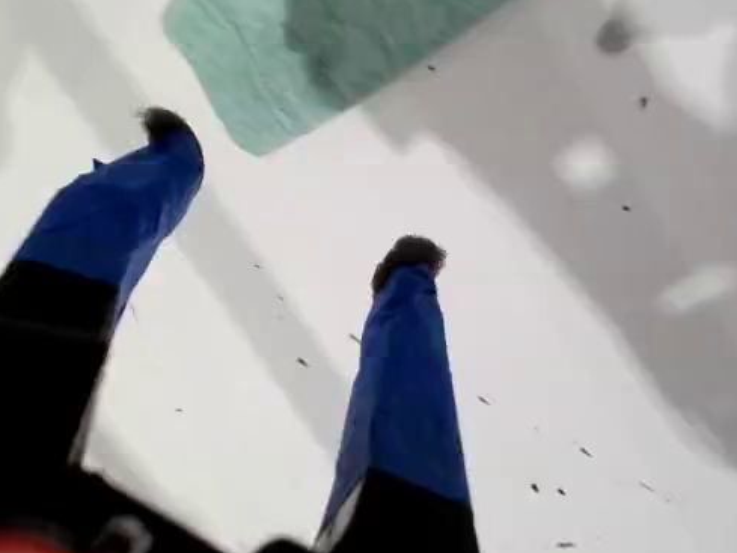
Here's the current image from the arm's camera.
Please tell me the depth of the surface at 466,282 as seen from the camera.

20.6 cm

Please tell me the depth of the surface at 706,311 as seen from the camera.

17.9 cm

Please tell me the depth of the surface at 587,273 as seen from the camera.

18.8 cm

